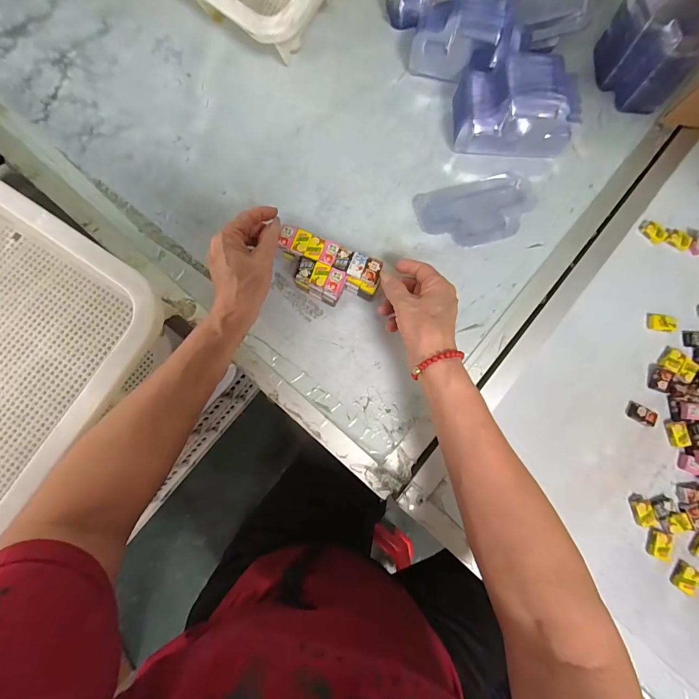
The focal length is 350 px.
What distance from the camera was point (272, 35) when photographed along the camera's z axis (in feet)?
1.363

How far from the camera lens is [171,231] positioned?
424 millimetres

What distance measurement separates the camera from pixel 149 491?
11.41 inches

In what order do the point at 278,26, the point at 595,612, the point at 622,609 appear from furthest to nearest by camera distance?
1. the point at 278,26
2. the point at 622,609
3. the point at 595,612

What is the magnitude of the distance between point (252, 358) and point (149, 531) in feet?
2.915

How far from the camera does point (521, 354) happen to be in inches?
15.71

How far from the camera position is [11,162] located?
0.443m

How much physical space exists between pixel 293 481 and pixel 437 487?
0.261m

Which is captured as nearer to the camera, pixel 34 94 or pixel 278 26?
pixel 278 26

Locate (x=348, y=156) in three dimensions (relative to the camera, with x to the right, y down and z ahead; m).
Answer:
(-0.002, -0.244, 0.442)

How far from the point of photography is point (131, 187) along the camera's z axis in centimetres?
43.2

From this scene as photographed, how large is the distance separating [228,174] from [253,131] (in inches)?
2.64

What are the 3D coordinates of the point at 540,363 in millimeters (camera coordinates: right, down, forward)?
(221, 17, 403)

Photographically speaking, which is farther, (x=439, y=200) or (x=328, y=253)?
(x=439, y=200)

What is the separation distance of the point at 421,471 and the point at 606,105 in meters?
0.545

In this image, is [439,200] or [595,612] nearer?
[595,612]

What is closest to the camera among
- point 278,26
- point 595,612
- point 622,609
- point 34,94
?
point 595,612

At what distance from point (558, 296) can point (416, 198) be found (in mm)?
206

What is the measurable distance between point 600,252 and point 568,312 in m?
0.090

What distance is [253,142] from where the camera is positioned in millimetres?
447

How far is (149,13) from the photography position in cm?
48.6

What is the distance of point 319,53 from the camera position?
48.3 centimetres

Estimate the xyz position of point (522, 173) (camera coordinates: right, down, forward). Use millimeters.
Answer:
(218, -222, 440)
